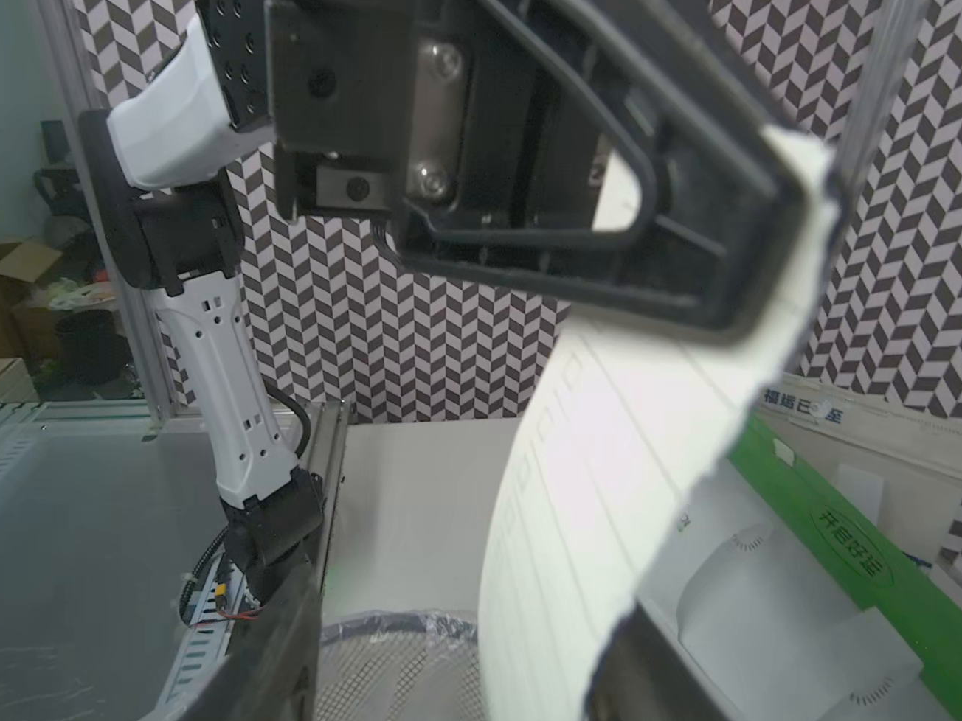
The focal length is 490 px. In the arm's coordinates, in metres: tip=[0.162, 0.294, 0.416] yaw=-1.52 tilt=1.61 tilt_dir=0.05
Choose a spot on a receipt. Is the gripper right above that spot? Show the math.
Receipt: at (561, 589)
Where the gripper would land: below the picture
Offset right in the picture ≈ 0.015 m
Offset up in the picture ≈ -0.017 m (measured in the arm's xy plane; from this camera angle, the point appears above the landing spot)
Picture right, in the arm's axes = (cos(yaw), sin(yaw)) = (cos(-1.52), sin(-1.52)) = (0.051, -0.999)
Picture up, in the arm's axes = (-sin(yaw), cos(yaw)) = (0.999, 0.051)
Move = offset right × picture right + offset up × picture up = 0.015 × (0.051, -0.999) + (-0.017) × (0.999, 0.051) = (-0.016, -0.016) m
Goal = tip + move = (0.162, 0.294) + (-0.016, -0.016) = (0.146, 0.278) m
Distance to move = √((-0.016)² + (-0.016)²) = 0.023 m
Lined up (within 0.02 m)? 0.023 ≥ 0.02, so no
